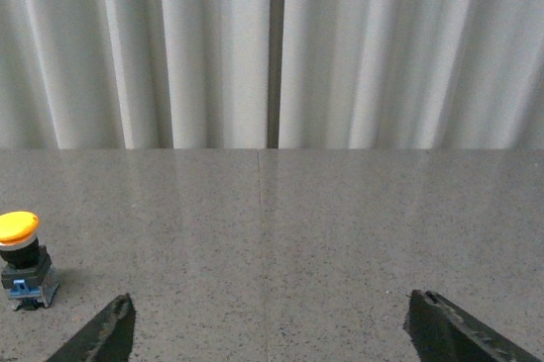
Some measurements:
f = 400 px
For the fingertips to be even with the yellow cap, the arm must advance 0.174 m.
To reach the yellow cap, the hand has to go left.
